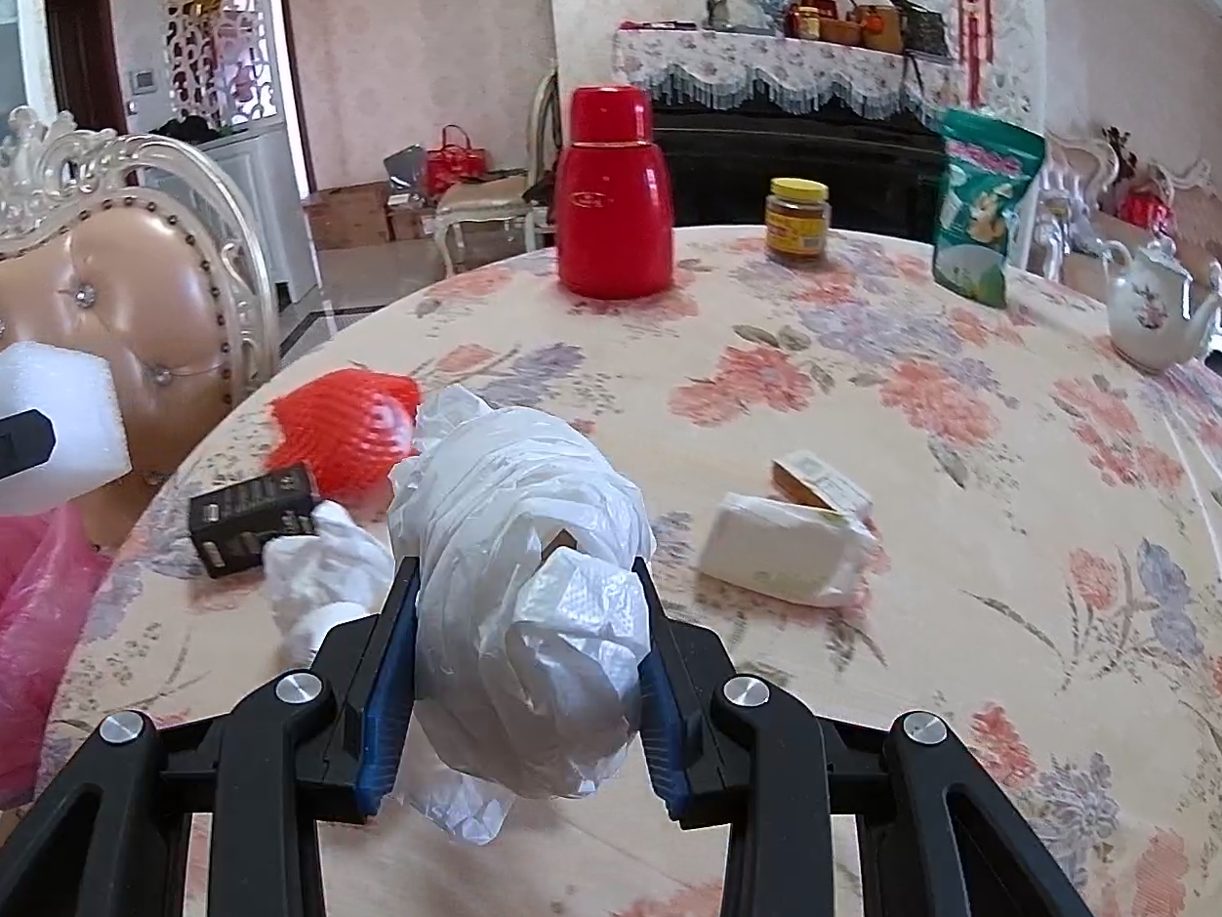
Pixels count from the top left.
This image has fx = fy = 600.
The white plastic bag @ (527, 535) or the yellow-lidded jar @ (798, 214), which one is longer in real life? the yellow-lidded jar
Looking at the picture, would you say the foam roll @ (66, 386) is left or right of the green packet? left
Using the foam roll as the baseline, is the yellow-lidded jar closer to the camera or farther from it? farther
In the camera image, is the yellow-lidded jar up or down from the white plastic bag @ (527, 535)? up
